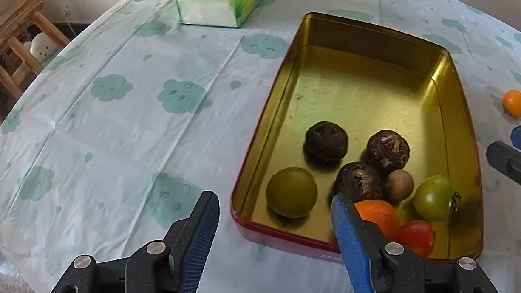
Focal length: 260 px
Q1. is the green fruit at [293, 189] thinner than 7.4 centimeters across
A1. Yes

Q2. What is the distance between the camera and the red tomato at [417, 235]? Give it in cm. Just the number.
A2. 15

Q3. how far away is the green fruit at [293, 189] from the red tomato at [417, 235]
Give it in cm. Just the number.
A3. 10

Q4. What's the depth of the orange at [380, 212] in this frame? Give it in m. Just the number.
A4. 0.15

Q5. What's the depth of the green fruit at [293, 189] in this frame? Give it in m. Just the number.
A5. 0.17

